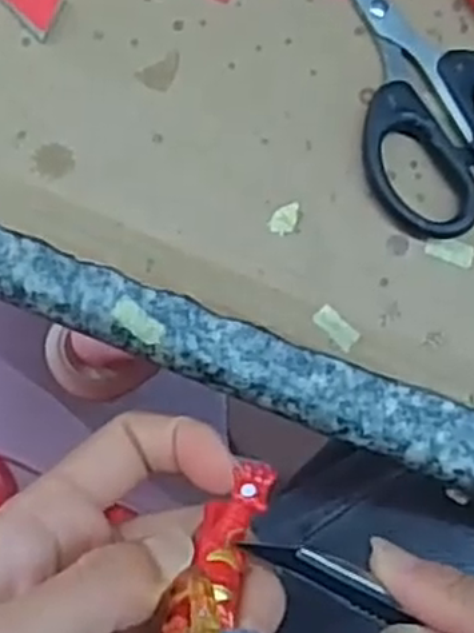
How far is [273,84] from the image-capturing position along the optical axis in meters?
0.305

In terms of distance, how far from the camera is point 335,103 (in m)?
0.308

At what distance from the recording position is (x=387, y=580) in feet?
0.730

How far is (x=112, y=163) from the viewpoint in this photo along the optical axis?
292mm

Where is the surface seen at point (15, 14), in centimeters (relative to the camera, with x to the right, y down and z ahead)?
(-7.1, -9.7, 29.3)

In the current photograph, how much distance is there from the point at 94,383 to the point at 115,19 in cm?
59.2

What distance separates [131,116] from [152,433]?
0.106 m

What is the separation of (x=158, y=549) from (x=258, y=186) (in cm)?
12.7

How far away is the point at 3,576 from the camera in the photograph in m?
0.219

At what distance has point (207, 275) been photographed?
0.293 meters

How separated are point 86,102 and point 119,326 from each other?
0.072 metres

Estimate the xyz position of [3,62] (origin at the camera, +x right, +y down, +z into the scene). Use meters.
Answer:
(-0.075, -0.081, 0.292)

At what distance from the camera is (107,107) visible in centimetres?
29.4

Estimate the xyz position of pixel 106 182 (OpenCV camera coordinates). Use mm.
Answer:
(-42, -43, 291)

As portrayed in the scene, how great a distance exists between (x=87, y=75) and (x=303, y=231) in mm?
86

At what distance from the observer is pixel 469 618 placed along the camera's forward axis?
210mm

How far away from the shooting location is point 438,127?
0.992ft
